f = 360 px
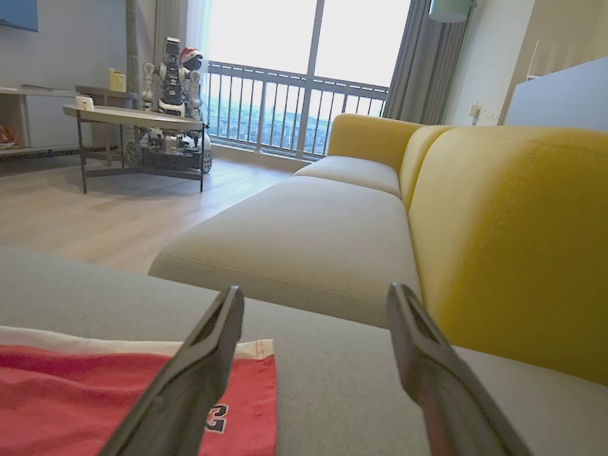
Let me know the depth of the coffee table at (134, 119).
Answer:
about 209.5 cm
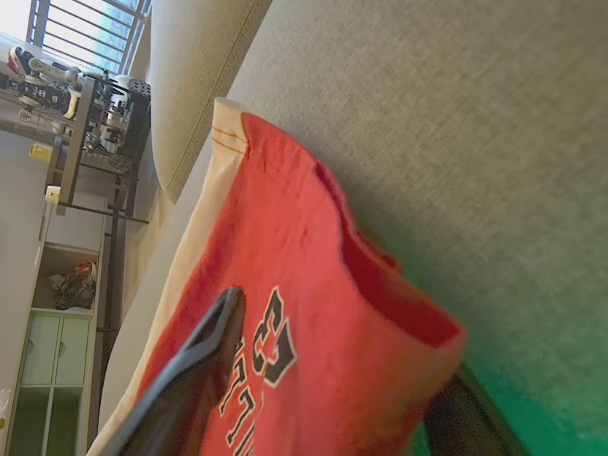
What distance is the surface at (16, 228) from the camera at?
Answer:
about 262.2 cm
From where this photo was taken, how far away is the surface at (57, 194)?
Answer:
about 198.4 cm
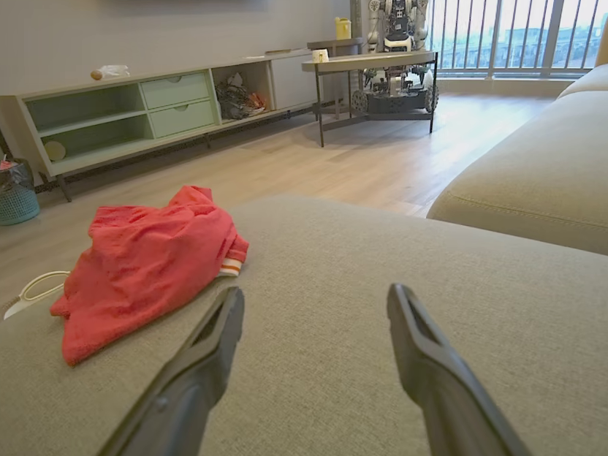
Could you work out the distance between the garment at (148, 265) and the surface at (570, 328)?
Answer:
about 34.1 cm
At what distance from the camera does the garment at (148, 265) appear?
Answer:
about 32.4 cm
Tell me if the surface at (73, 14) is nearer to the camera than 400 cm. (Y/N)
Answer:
Y
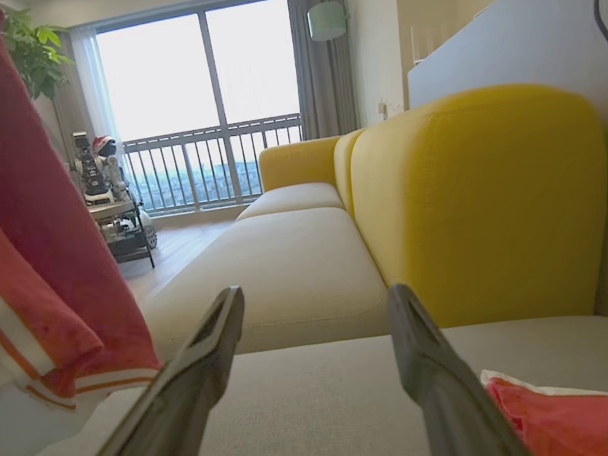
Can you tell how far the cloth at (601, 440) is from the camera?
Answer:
about 22.3 cm
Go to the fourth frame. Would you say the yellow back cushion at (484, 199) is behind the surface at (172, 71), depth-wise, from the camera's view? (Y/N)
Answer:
N
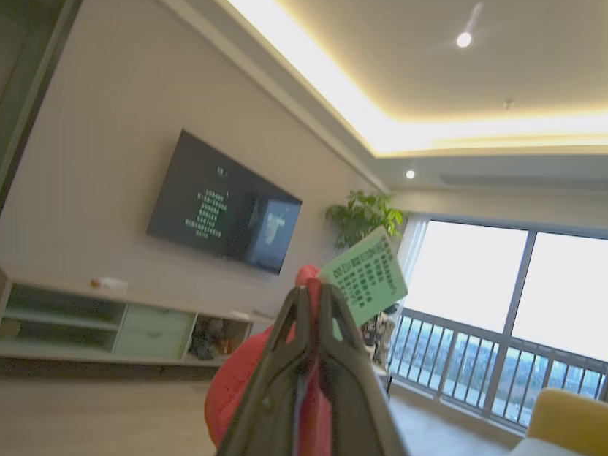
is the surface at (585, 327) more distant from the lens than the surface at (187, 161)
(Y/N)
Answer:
Y
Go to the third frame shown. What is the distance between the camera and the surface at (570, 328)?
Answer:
about 24.5 cm
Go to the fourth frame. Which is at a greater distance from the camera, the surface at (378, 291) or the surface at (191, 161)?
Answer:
the surface at (191, 161)
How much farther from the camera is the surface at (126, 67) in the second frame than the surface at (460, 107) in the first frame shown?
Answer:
100.0 cm
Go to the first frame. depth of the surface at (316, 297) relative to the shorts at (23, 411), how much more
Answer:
about 42.1 cm
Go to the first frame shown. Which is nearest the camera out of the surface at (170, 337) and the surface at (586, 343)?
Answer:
the surface at (170, 337)
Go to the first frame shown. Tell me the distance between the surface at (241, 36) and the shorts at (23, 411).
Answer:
about 441.3 cm
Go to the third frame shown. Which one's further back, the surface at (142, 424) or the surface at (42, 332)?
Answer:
the surface at (42, 332)
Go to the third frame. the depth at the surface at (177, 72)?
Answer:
about 208.5 cm
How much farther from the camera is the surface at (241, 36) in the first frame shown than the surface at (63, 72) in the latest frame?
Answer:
199.7 cm
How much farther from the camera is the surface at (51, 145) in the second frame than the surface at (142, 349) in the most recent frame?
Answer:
96.9 cm
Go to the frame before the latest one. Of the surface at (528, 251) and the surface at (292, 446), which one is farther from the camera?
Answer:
the surface at (528, 251)
